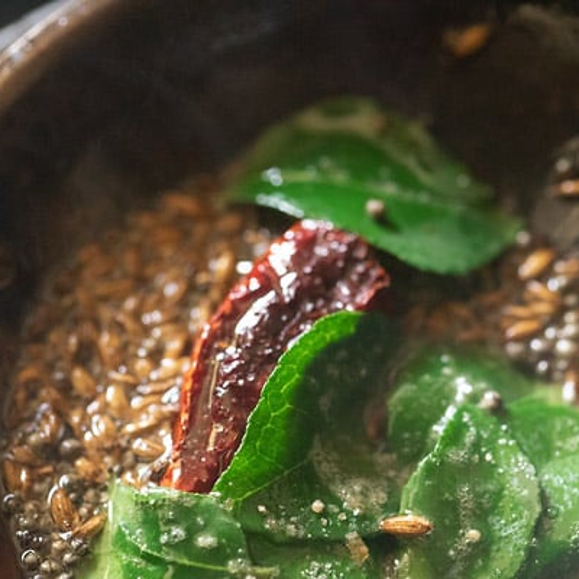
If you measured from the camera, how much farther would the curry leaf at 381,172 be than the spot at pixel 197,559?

27 millimeters

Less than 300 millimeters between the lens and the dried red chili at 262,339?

yes

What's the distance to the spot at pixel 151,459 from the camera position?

173 millimeters

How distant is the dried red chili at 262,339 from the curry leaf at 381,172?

29 millimeters

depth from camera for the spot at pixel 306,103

192 millimeters

